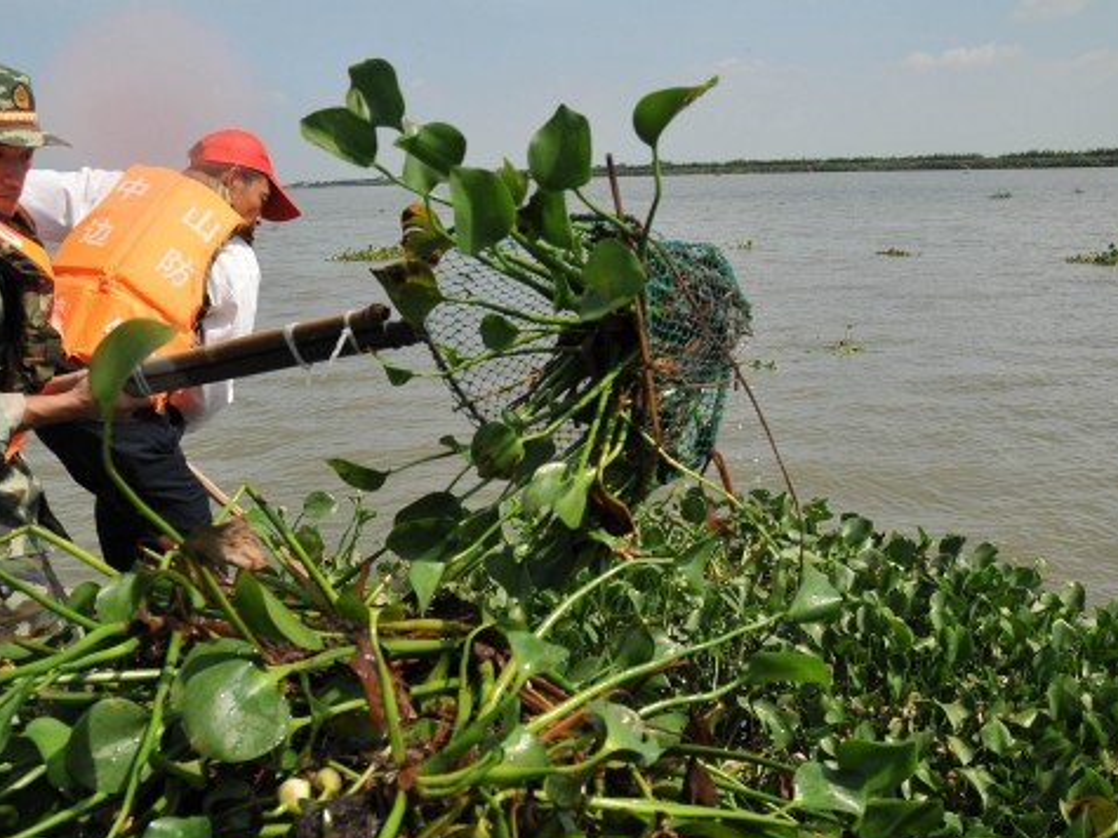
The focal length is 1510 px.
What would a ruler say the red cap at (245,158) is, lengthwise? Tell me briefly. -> I'd guess 28 cm.
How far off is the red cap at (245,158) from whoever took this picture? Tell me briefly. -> Looks like 340 cm.
